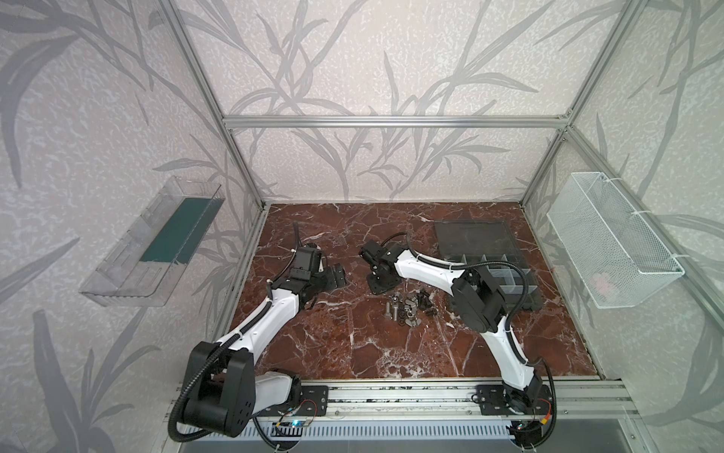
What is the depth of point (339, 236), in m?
1.122
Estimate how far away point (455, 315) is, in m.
0.912
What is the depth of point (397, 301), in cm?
92.8
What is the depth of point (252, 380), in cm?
43.8
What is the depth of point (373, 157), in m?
1.101
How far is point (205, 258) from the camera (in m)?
0.909
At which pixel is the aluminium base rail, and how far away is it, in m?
(390, 396), 0.774 m
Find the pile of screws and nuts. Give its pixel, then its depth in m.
(407, 309), 0.912 m
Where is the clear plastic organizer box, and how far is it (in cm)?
(468, 242), 110.4 cm
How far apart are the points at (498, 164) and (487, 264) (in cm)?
72.4
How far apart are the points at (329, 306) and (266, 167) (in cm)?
62.2
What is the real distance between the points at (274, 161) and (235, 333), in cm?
80.8
